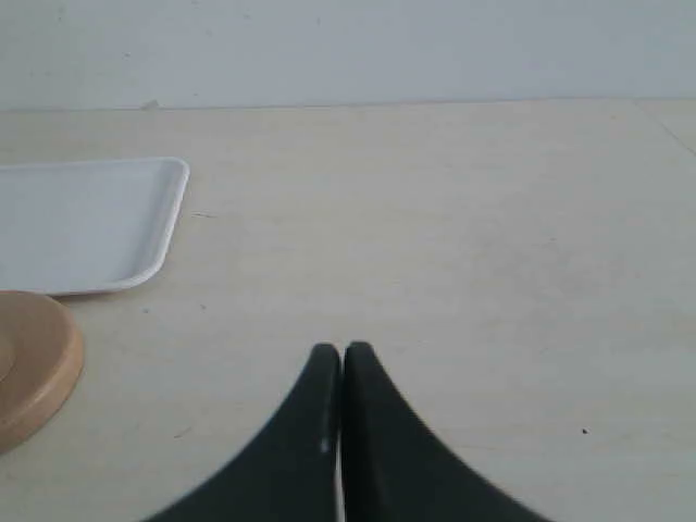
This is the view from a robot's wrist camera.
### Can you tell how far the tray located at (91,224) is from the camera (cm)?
47.4

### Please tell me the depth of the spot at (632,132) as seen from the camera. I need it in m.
0.610

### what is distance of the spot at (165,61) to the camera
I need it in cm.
65.4

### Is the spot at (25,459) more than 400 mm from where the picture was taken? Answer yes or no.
No

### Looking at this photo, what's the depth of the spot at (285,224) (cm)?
47.3

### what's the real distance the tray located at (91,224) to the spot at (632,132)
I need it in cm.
57.2

